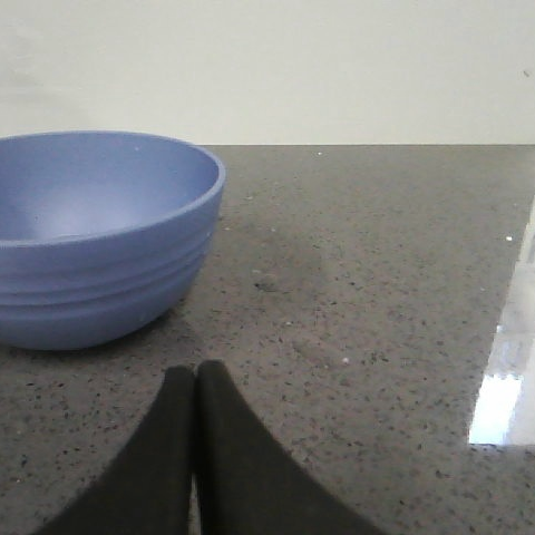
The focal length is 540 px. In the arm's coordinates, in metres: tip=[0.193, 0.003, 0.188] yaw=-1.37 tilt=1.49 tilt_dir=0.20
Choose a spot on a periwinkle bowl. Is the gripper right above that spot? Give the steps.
Periwinkle bowl: at (97, 220)
Spot straight below the gripper: below the picture
Offset right in the picture ≈ -0.058 m
Offset up in the picture ≈ 0.208 m
Picture right, in the arm's axes = (cos(yaw), sin(yaw)) = (cos(-1.37), sin(-1.37)) = (0.199, -0.980)
Picture up, in the arm's axes = (-sin(yaw), cos(yaw)) = (0.980, 0.199)
Move = offset right · picture right + offset up · picture up = -0.058 · (0.199, -0.980) + 0.208 · (0.980, 0.199) = (0.192, 0.098) m
Target = tip + move = (0.193, 0.003) + (0.192, 0.098) = (0.385, 0.101) m
Distance to move = √(0.192² + 0.098²) = 0.216 m
Lined up (within 0.02 m)? 0.216 ≥ 0.02, so no
